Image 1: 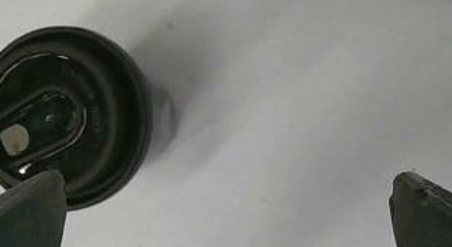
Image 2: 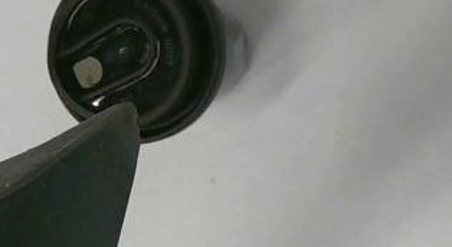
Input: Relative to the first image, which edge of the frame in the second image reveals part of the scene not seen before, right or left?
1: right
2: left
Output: 2: left
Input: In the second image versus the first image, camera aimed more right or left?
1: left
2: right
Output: 1: left
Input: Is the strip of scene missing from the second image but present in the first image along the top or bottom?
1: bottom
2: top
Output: 2: top
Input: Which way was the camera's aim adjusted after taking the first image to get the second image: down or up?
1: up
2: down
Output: 2: down
